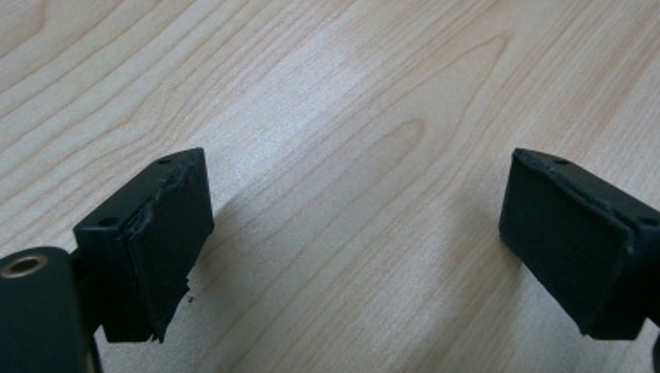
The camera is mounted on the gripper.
Along the viewing direction, how far away is the spot at (x=633, y=125)? Answer: approx. 0.117m
Range to the spot at (x=303, y=337)? Answer: approx. 0.091m
So is the spot at (x=555, y=370) further from the camera than 0.2m, would you say? Answer: nope
If I'm looking through this camera, how far away is the spot at (x=643, y=303)? Answer: approx. 0.060m
In terms of distance from the camera, does the spot at (x=120, y=337) exceed the spot at (x=488, y=37)? Answer: nope
